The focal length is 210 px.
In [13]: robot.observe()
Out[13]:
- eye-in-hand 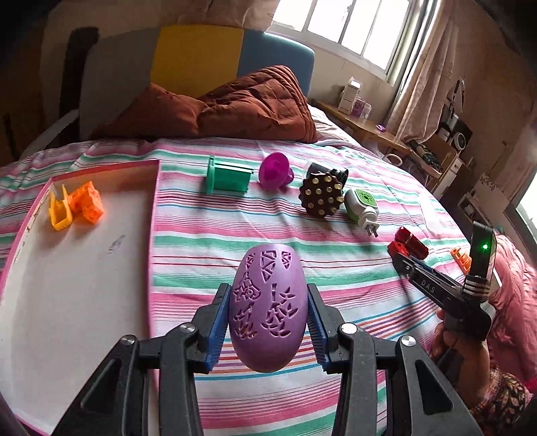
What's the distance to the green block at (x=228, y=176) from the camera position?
approximately 10.1 inches
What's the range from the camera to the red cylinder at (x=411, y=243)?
approximately 11.3 inches
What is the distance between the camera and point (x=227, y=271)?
approximately 7.5 inches
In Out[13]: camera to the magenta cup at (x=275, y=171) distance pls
approximately 11.6 inches
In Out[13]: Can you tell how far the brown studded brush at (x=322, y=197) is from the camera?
approximately 10.9 inches
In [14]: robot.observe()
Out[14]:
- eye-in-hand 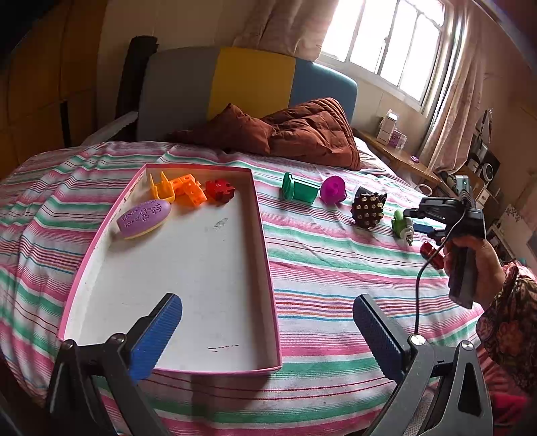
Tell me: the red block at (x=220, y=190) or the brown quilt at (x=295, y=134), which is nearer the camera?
the red block
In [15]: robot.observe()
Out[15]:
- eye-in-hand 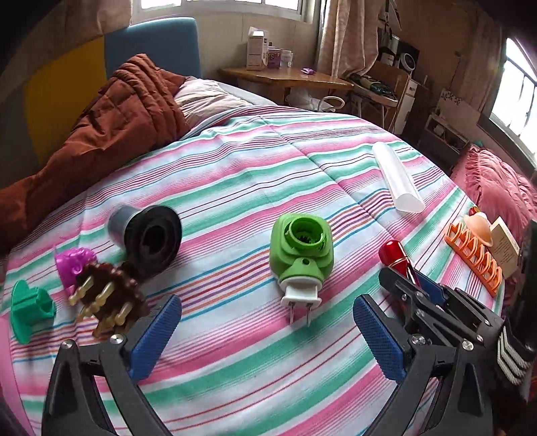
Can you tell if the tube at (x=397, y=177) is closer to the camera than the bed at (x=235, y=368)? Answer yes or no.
no
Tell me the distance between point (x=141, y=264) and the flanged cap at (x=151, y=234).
approximately 1.0 inches
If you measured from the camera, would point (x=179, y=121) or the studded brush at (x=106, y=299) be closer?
the studded brush at (x=106, y=299)
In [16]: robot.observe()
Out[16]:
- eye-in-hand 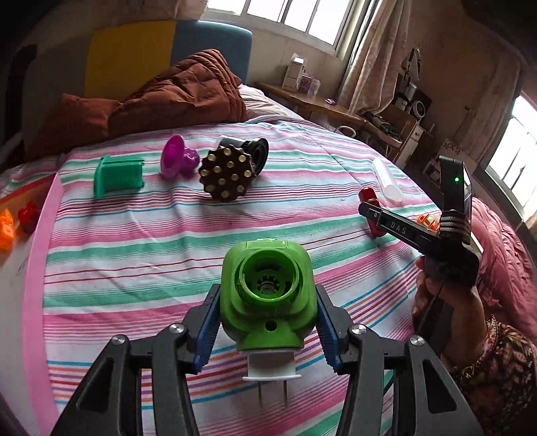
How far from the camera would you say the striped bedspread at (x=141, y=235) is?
approximately 6.6 inches
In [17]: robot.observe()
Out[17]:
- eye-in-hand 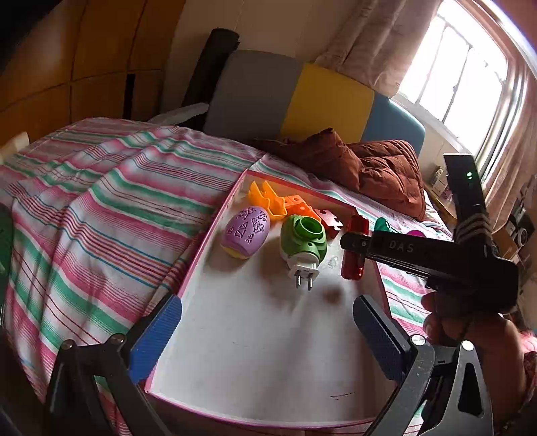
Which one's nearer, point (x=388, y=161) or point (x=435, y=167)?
point (x=388, y=161)
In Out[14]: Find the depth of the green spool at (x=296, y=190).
approximately 13.8 inches
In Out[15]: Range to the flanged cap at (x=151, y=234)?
approximately 5.8 inches
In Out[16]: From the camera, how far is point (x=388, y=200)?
approximately 14.4 inches
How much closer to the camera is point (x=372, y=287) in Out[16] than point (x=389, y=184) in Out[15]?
2.1 inches
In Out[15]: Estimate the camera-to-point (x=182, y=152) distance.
approximately 10.8 inches
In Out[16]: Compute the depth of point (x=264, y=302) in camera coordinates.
approximately 3.3 inches
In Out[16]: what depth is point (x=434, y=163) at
approximately 70.6 inches
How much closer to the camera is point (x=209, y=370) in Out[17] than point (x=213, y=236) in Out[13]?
3.5 inches
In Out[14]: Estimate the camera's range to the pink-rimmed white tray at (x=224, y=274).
approximately 8.4 inches
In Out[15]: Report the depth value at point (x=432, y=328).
approximately 3.1 inches
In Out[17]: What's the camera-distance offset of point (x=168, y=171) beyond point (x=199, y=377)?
approximately 7.3 inches
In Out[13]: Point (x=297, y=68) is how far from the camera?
approximately 29.6 inches
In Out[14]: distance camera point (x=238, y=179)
approximately 13.4 inches
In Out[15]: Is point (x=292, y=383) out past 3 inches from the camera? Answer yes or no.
yes
